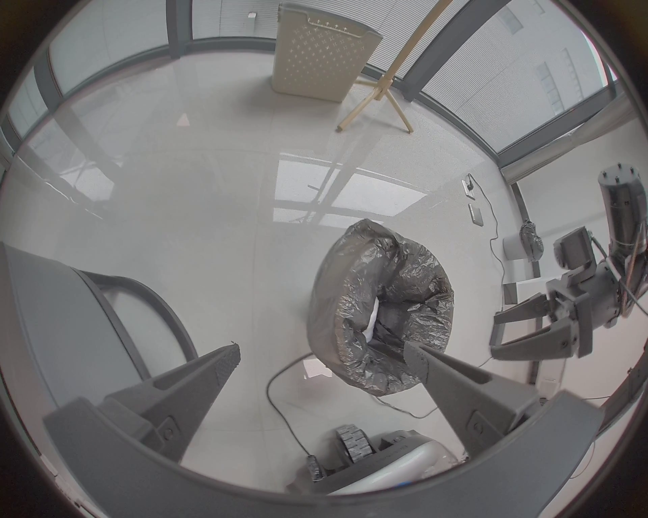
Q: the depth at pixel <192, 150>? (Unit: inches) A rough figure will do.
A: 16 in
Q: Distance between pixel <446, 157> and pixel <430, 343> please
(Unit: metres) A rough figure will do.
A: 1.08 m
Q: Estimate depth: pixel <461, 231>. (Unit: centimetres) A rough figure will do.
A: 71 cm
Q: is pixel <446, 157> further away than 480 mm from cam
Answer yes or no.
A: yes
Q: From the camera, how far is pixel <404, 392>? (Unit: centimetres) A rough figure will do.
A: 47 cm
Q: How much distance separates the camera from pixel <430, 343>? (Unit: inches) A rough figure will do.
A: 10 in
